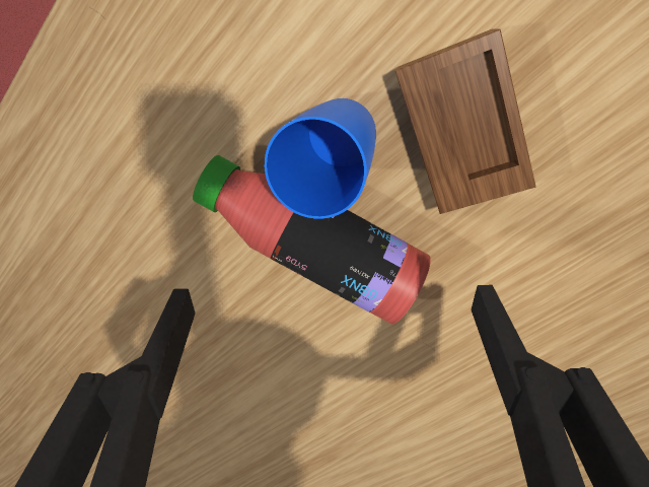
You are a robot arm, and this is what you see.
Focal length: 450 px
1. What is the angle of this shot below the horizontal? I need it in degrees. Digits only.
62
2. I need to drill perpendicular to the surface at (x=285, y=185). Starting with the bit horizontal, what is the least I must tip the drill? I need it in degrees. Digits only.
1
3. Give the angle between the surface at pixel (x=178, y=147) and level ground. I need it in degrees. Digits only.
0
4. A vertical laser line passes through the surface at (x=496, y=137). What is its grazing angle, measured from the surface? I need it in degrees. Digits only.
90
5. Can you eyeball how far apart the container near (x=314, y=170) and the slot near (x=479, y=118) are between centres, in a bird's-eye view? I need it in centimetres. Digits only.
7
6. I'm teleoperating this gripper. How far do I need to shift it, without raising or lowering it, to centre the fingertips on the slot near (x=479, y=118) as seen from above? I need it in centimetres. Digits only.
8
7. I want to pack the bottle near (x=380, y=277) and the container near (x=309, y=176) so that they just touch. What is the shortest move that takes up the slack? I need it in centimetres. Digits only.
1
